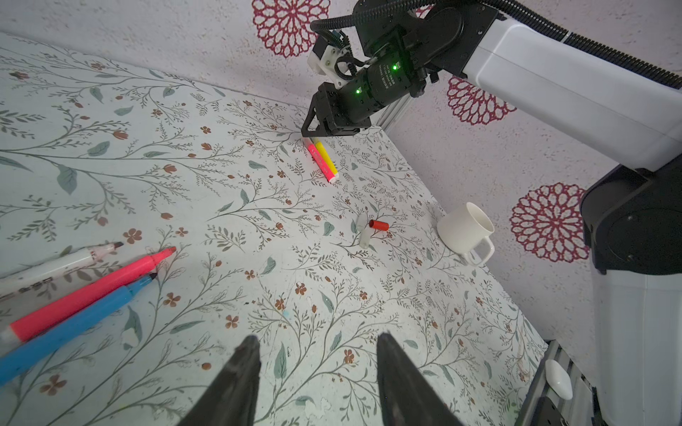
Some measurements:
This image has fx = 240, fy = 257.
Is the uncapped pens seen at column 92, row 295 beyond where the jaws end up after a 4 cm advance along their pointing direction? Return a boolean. true
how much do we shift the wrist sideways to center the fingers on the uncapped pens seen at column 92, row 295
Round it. left 8 in
